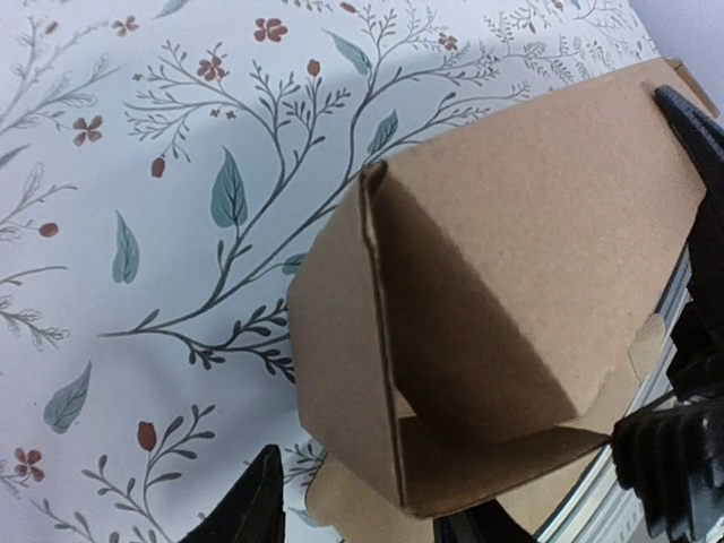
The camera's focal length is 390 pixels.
Query: Which would be closer to the fingertips, the sheet at (184, 138) or the box at (483, 277)?
Result: The box
